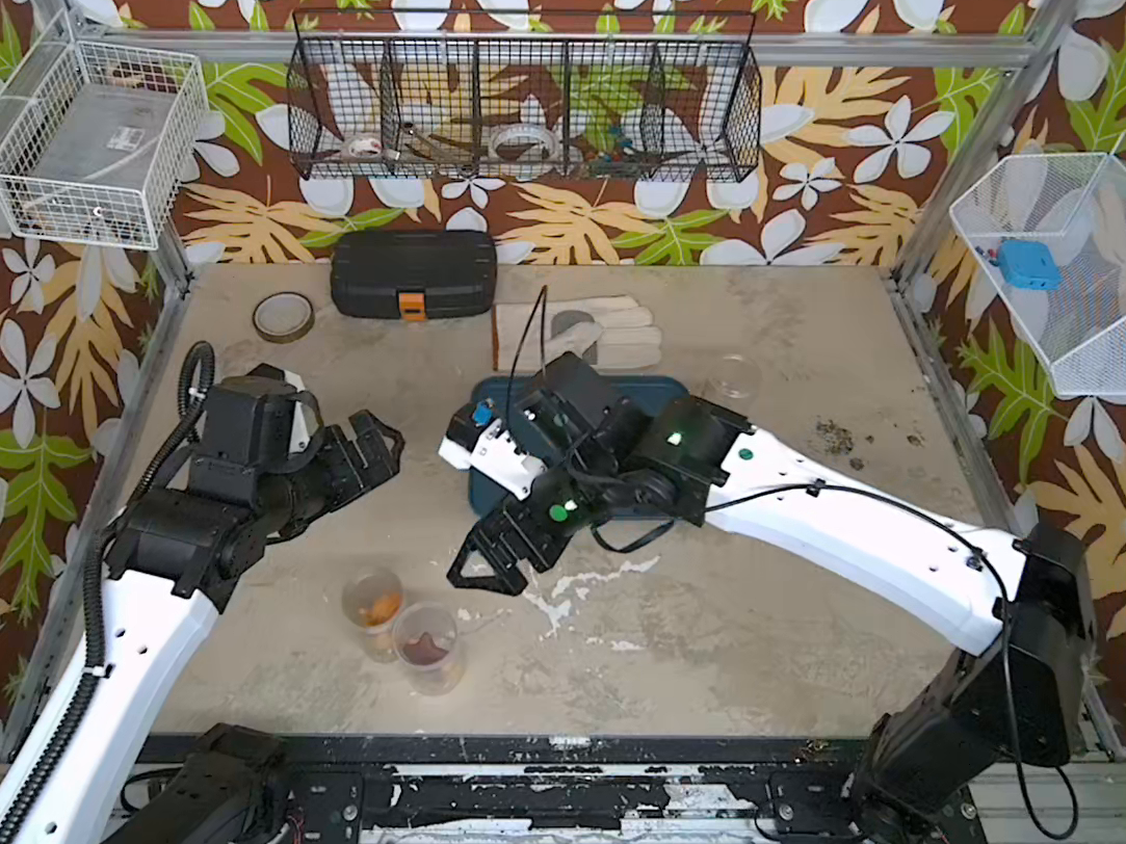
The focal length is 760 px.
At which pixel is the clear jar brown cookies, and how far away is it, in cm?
(430, 648), 79.4 cm
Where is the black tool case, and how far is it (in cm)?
(421, 274), 115.1 cm
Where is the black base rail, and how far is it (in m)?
(768, 793), 0.770 m
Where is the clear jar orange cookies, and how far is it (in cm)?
(374, 603), 82.5 cm
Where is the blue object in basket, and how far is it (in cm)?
(1028, 265), 87.7 cm
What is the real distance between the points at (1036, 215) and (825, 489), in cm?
72.8
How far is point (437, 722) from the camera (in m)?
0.818
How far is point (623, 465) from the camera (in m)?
0.548
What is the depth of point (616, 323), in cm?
115.7
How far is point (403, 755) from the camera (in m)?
0.812
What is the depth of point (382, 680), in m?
0.840
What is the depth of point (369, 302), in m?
1.160
